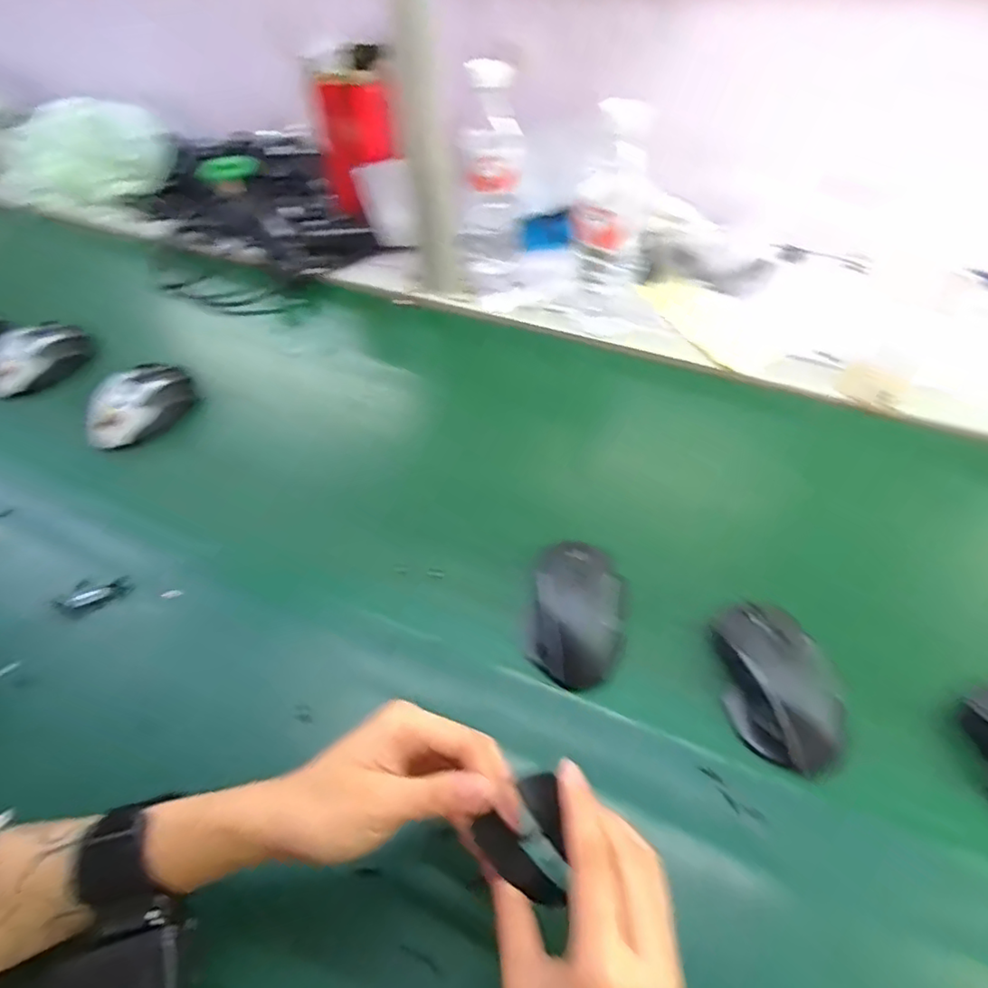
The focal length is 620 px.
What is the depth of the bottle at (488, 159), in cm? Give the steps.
Edges: (492, 59), (492, 258)
Physical span ≈ 23.5 cm
Apparent span = 258 - 59 = 199 px
Depth = focal length · physical span / apparent span = 620 · 23.5 / 199 = 73.2 cm
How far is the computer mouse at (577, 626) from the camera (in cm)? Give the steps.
Edges: (581, 542), (574, 693)
Physical span ≈ 11.4 cm
Apparent span = √((581 - 574)² + (693 - 542)²) = 151 px
Depth = focal length · physical span / apparent span = 620 · 11.4 / 151 = 46.8 cm
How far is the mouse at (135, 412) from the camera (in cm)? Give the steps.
Edges: (85, 422), (196, 389)
Physical span ≈ 12.1 cm
Apparent span = √((196 - 85)² + (422 - 389)²) = 116 px
Depth = focal length · physical span / apparent span = 620 · 12.1 / 116 = 64.7 cm
